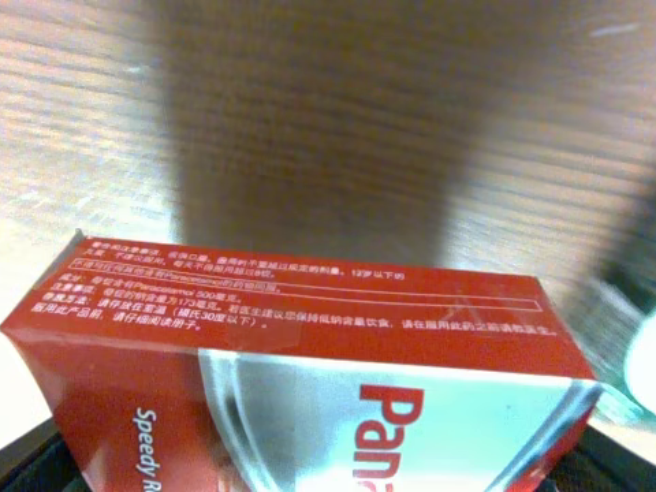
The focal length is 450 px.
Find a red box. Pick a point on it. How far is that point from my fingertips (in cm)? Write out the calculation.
Where the fingertips would meet: pixel (292, 404), depth: about 9.5 cm
Red box: pixel (246, 371), depth: about 5.8 cm
Forward = object depth - fingertip depth = 5.8 - 9.5 = -3.7 cm
Right of the fingertips: about -0.6 cm
Down from the fingertips: about -1.7 cm
Total distance = sqrt(forward^2 + right^2 + down^2) = sqrt((-3.7)^2 + (-0.6)^2 + (-1.7)^2) = 4.1 cm
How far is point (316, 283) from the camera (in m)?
0.070
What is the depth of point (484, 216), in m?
0.119
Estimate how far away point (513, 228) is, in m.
0.120
